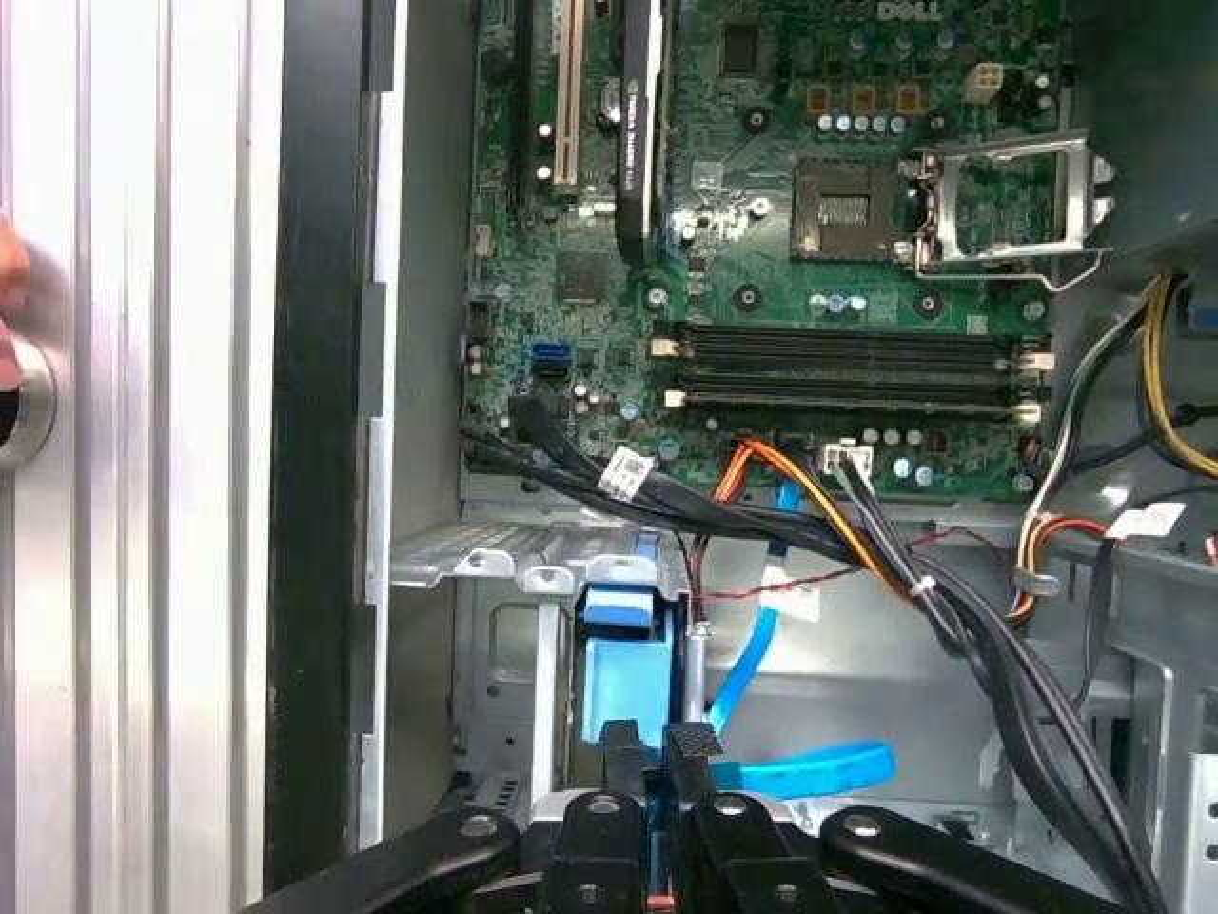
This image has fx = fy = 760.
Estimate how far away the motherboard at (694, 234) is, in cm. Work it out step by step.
Actual size: about 23.1 cm
Edges: (471, 224), (1043, 251)
Apparent size = sqrt((1043 - 471)^2 + (251 - 224)^2) = 573 px
Depth = focal length * actual size / apparent size = 760 * 23.1 / 573 = 30.6 cm
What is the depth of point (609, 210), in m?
0.320
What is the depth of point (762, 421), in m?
0.317
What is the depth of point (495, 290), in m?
0.326
